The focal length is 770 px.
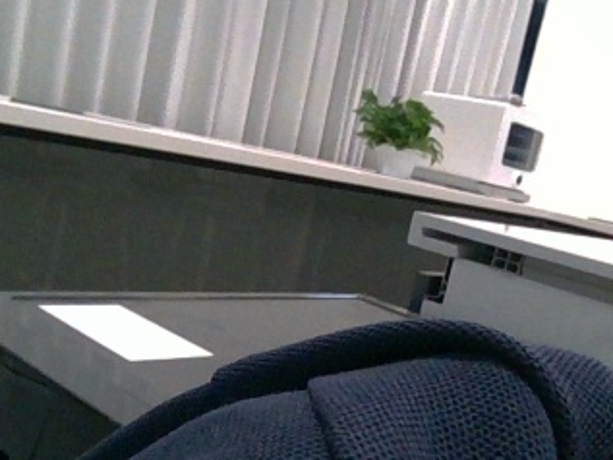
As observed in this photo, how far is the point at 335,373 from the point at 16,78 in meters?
2.284

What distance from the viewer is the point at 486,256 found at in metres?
0.908

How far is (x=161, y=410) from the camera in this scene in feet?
0.339

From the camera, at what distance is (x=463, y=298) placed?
911 millimetres

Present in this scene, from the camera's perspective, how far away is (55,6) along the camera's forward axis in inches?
88.35

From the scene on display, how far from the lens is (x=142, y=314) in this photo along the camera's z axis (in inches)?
26.70

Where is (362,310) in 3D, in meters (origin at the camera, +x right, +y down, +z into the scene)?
(0.068, 0.098, 0.925)

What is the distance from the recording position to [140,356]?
55.5 centimetres

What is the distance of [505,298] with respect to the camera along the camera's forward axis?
879 millimetres

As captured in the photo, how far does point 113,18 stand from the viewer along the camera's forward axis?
238.4 centimetres

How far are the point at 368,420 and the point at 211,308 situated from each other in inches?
27.62

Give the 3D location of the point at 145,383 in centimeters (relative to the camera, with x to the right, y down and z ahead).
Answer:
(-10.3, 9.9, 49.5)

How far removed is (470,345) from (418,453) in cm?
1.7

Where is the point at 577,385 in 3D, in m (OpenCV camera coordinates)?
(0.031, 0.018, 0.085)

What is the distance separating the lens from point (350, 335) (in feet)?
0.303

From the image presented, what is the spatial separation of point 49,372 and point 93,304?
0.196 meters
